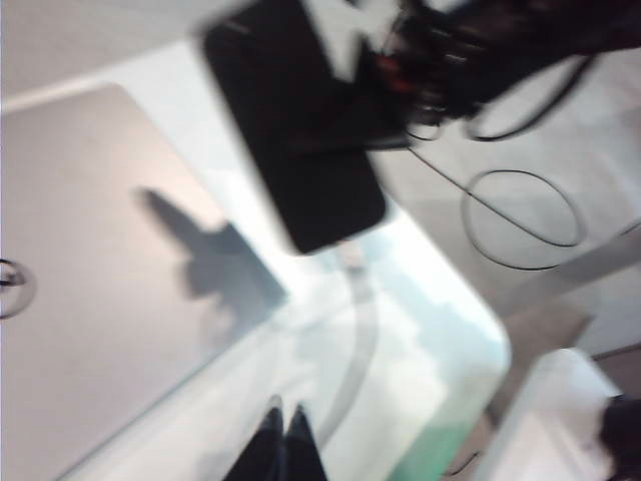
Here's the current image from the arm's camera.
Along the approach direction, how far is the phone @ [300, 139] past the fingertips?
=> 8.6 in
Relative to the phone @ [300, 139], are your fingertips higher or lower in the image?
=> lower
